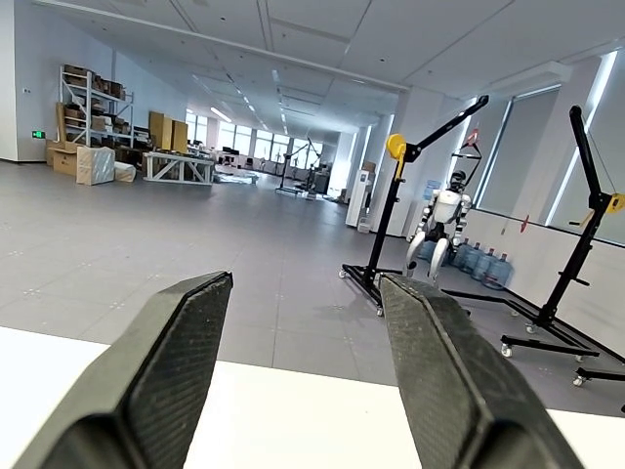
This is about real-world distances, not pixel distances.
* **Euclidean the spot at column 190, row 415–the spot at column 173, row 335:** 22 millimetres
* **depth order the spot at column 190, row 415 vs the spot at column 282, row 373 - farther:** the spot at column 282, row 373
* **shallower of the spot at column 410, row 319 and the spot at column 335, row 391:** the spot at column 410, row 319
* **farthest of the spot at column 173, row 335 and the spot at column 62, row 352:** the spot at column 62, row 352
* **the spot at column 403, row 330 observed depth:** 81 millimetres
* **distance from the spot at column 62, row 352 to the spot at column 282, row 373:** 307 millimetres
